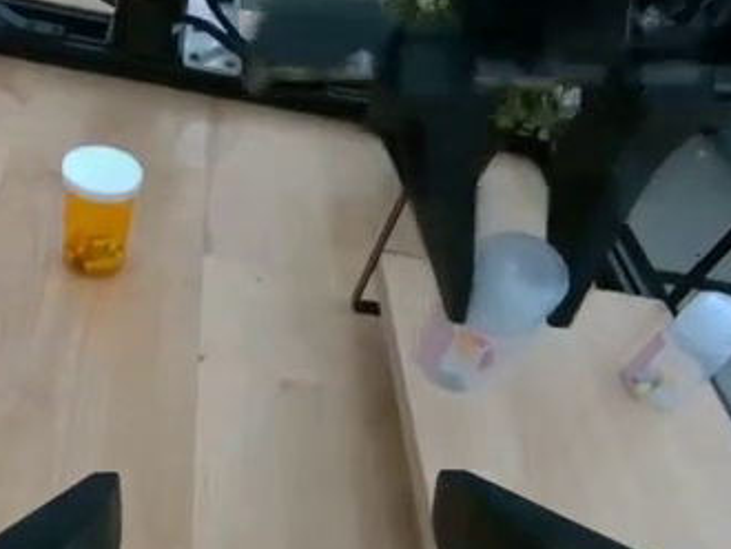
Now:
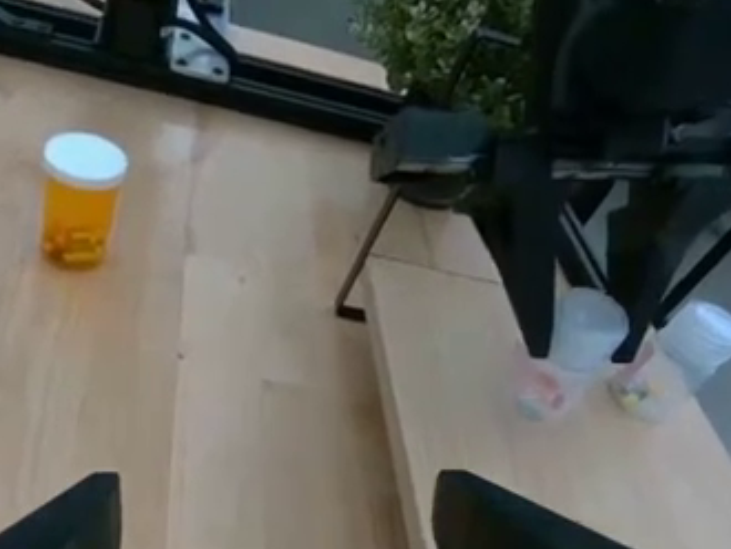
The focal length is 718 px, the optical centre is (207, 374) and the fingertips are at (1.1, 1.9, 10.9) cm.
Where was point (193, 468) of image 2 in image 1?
[215, 470]
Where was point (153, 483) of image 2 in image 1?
[178, 487]
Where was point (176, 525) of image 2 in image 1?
[200, 528]
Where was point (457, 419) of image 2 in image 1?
[469, 417]
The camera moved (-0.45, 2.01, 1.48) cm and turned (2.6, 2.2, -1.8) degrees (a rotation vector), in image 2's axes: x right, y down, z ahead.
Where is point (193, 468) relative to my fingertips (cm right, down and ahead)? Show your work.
Match in image 1: (215, 470)
Lens distortion: small
Without the rotation = (215, 470) rotated by (-2.6, -2.2, 1.8) degrees = (184, 503)
Shift in y = 503 - 468 = 35 px
Pixels from centre = 503 - 374 = 129 px
Depth = (focal length · move down - pixels from centre · move ahead) / shift = (718 · 2.01 - 129 · 1.48) / 35 = (1443.18 - 190.92) / 35 = 1252.26 / 35 = 35.8 cm
Right of the camera = (x - centre x) · depth / focal length = (193 - 207) · 35.8 / 718 = -0.7 cm
Down from the camera = (y - centre y) · depth / focal length = (468 - 374) · 35.8 / 718 = 4.7 cm
From the fingertips = (right, down, depth) - fingertips = (-0.7, 4.7, 35.8) - (1.1, 1.9, 10.9) = (-1.8, 2.8, 24.9) cm
Is that point where the fingertips would close? no
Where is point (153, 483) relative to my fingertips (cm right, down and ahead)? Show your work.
Match in image 1: (178, 487)
Lens distortion: small
Without the rotation = (178, 487) rotated by (-2.6, -2.2, 1.8) degrees = (146, 520)
Shift in y = 520 - 483 = 37 px
Pixels from centre = 520 - 374 = 146 px
Depth = (focal length · move down - pixels from centre · move ahead) / shift = (718 · 2.01 - 146 · 1.48) / 37 = (1443.18 - 216.08) / 37 = 1227.1 / 37 = 33.2 cm
Right of the camera = (x - centre x) · depth / focal length = (153 - 207) · 33.2 / 718 = -2.5 cm
Down from the camera = (y - centre y) · depth / focal length = (483 - 374) · 33.2 / 718 = 5.0 cm
From the fingertips = (right, down, depth) - fingertips = (-2.5, 5.0, 33.2) - (1.1, 1.9, 10.9) = (-3.6, 3.1, 22.3) cm
Is that point where the fingertips would close? no
